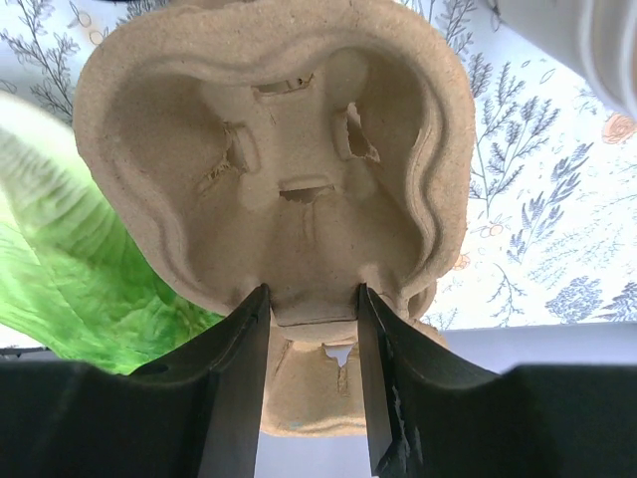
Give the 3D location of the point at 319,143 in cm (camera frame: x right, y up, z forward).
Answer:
(0.0, 3.9, 15.3)

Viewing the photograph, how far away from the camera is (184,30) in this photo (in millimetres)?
83

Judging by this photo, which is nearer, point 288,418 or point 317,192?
point 317,192

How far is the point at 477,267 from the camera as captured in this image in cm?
32.6

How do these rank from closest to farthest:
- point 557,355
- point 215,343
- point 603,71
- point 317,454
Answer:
1. point 215,343
2. point 603,71
3. point 317,454
4. point 557,355

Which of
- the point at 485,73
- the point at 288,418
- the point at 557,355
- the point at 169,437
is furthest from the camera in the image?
the point at 557,355

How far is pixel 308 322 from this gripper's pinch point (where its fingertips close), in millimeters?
13

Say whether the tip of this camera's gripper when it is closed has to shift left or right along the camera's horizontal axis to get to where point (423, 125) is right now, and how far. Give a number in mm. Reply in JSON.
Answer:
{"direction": "right", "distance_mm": 28}

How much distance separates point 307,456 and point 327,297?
0.231 m

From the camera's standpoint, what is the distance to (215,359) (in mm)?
79

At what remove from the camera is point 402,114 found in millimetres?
109

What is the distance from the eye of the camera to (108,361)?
0.690 feet

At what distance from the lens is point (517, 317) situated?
37.3 centimetres

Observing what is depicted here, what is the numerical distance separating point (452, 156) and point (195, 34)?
6.8 centimetres

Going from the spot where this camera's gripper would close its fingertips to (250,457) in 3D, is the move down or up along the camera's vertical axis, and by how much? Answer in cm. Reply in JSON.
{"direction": "down", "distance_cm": 3.4}

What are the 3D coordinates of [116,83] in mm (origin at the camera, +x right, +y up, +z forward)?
(-48, 38, 91)

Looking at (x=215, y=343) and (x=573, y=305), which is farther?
(x=573, y=305)

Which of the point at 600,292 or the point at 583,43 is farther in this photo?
the point at 600,292

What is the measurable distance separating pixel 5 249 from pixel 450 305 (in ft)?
1.050

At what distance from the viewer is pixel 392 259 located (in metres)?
0.147

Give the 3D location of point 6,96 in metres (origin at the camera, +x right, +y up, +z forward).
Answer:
(-0.142, 0.067, 0.175)

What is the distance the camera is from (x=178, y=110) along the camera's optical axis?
115mm

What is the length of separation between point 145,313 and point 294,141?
0.356 ft

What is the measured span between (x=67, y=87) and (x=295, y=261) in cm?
16.4

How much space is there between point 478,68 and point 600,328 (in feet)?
1.078

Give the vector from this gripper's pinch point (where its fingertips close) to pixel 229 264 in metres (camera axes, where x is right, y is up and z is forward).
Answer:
(-0.034, 0.011, 0.006)

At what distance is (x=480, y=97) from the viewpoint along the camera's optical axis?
0.773ft
